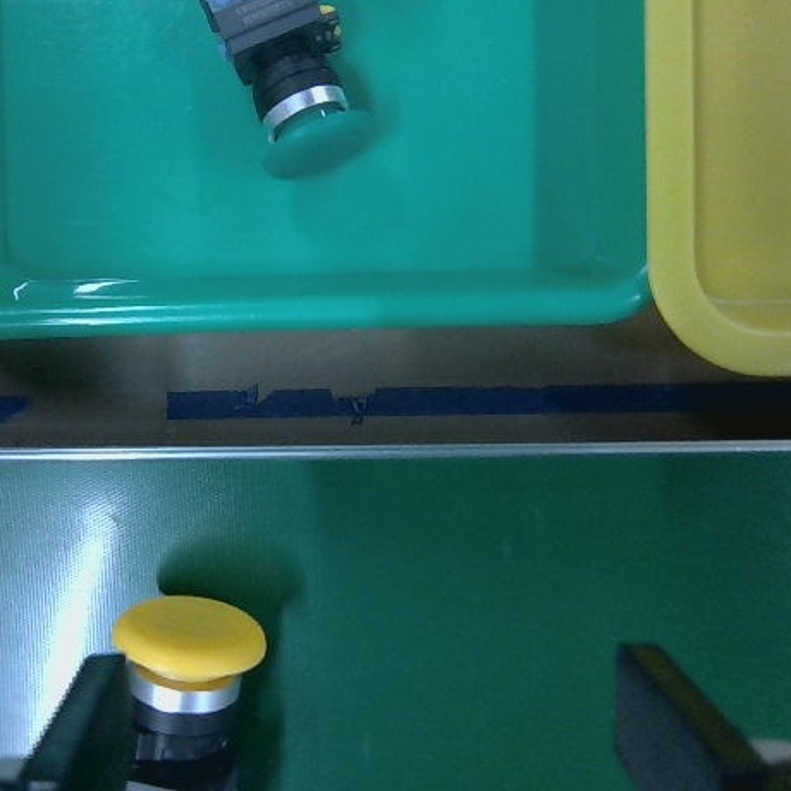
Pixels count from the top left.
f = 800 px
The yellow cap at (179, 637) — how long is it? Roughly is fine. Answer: 4 centimeters
